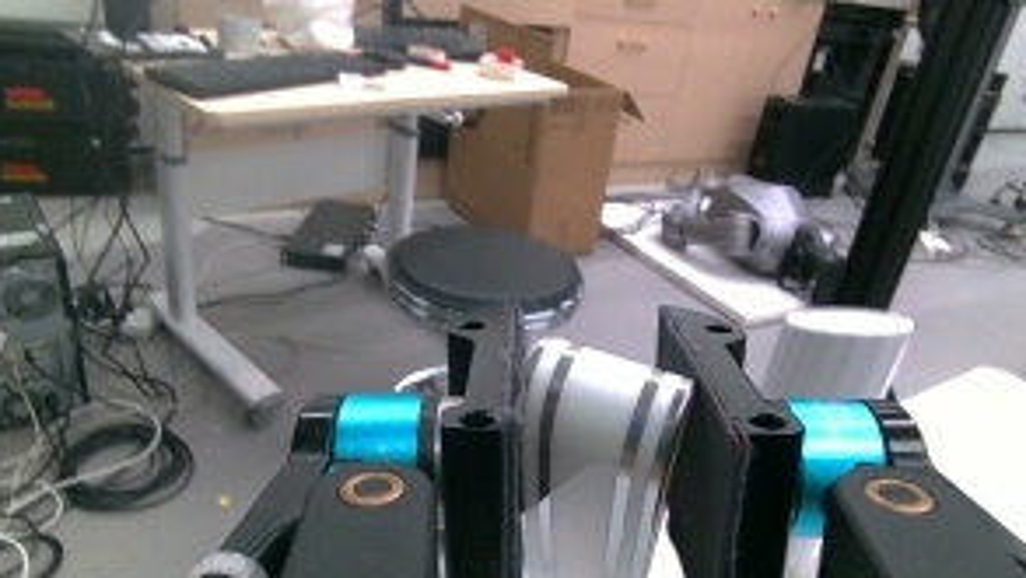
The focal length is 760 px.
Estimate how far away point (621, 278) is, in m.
2.36
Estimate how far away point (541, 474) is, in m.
0.10
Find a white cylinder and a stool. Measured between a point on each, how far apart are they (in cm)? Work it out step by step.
White cylinder: at (842, 345), depth ~ 12.5 cm
Stool: at (467, 267), depth ~ 120.7 cm
Difference across the image ~ 17.0 cm
Depth difference = 120.7 - 12.5 = 108.2 cm
Distance = sqrt(difference across the image**2 + depth difference**2) = sqrt(17.0**2 + 108.2**2) = 109.5 cm
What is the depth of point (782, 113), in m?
3.10
